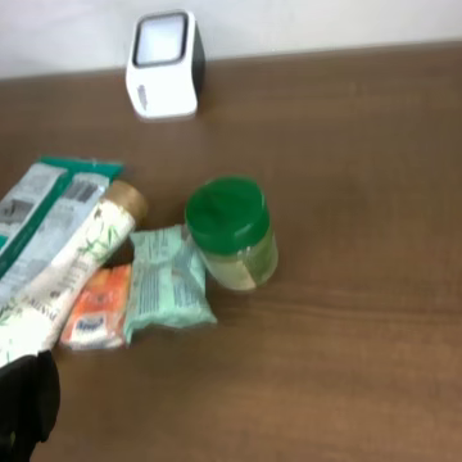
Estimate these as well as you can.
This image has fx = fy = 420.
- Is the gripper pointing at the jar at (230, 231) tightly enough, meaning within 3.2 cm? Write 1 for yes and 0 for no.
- 0
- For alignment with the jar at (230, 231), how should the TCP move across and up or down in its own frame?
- It's 19 mm to the left and 62 mm down.
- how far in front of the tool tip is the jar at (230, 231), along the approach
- 217 mm or so.
